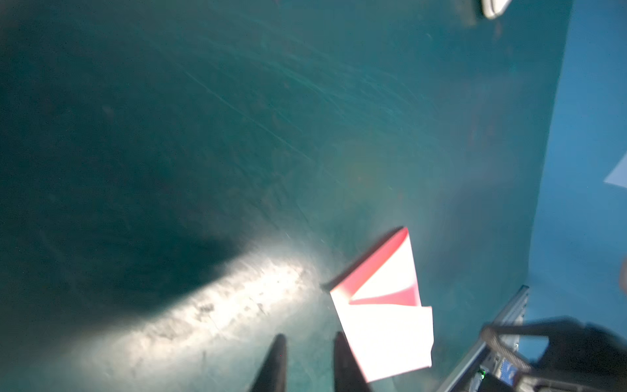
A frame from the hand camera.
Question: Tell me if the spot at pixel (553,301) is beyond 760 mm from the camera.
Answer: no

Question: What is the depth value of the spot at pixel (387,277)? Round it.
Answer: The spot at pixel (387,277) sits about 20 cm away.

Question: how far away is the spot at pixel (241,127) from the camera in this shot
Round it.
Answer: 11 cm, roughly.

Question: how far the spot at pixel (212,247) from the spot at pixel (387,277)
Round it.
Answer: Just about 15 cm.

